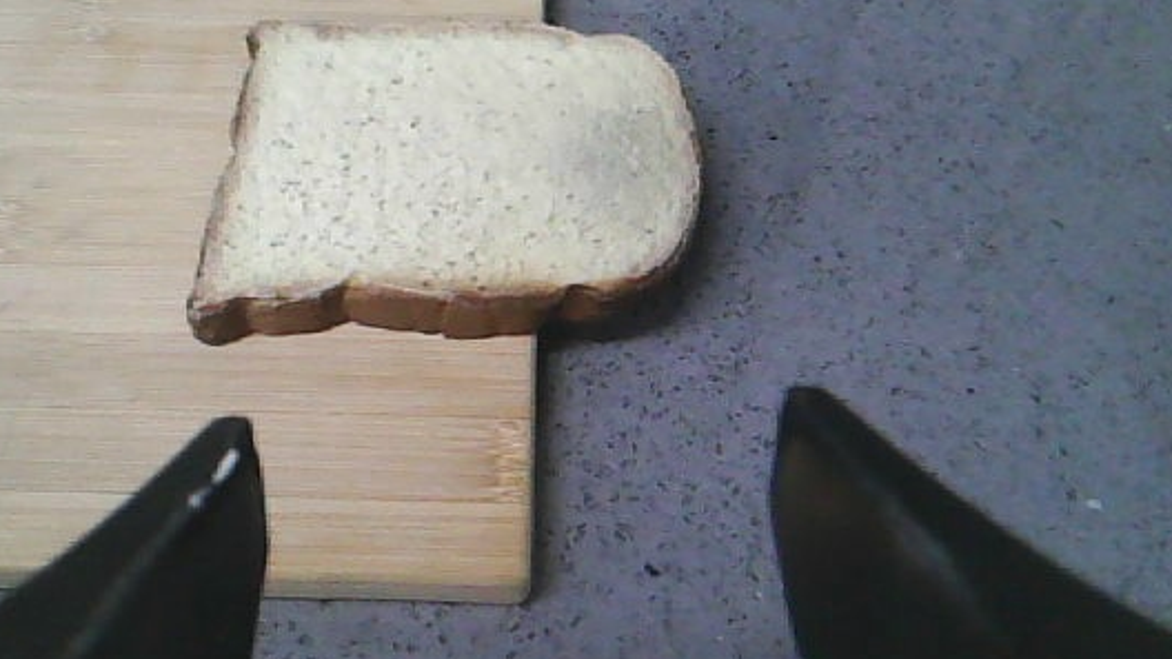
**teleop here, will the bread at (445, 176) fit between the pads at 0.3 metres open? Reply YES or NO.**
YES

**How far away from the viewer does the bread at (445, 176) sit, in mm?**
It's about 311 millimetres away.

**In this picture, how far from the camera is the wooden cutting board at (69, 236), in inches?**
12.6 inches or so.

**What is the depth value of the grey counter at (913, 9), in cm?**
Depth: 40.0 centimetres.

